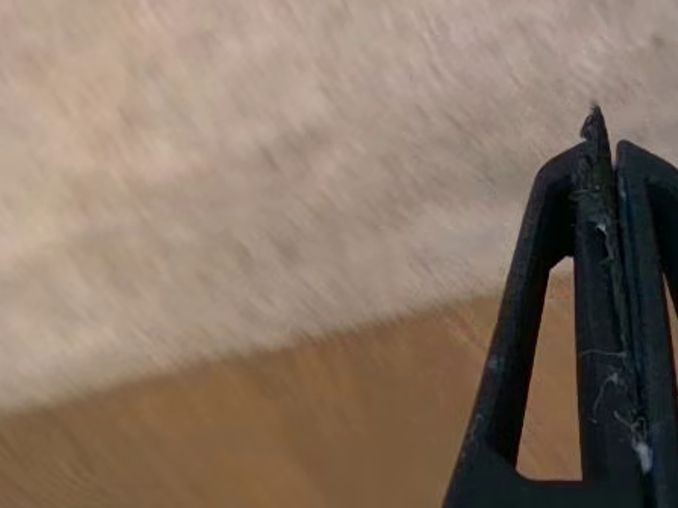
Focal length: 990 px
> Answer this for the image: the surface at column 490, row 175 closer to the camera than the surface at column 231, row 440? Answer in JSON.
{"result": true}
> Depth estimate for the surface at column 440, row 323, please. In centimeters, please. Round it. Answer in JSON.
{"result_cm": 52}
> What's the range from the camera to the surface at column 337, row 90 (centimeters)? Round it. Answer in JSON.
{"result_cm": 45}
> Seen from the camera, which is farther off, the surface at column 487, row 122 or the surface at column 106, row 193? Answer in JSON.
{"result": "surface at column 106, row 193"}
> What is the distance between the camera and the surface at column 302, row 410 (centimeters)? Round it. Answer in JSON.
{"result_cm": 58}
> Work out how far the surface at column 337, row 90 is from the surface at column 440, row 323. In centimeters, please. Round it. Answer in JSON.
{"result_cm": 14}
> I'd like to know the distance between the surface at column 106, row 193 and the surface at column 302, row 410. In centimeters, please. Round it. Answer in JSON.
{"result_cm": 17}
